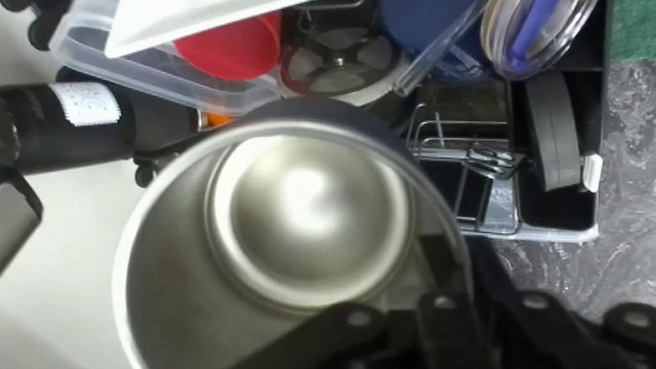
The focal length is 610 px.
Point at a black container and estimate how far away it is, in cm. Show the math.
Pixel: (49, 126)
Edges: (52, 84), (57, 169)
Size in pixels = √((57 - 52)² + (169 - 84)²) = 85 px
Actual size ≈ 7.4 cm
Distance from the camera = focal length × actual size / size in pixels = 610 × 7.4 / 85 = 53.1 cm
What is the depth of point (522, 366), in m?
0.120
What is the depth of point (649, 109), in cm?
59.4
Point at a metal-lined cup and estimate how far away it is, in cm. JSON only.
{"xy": [290, 222], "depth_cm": 21.6}
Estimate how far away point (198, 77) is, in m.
0.596
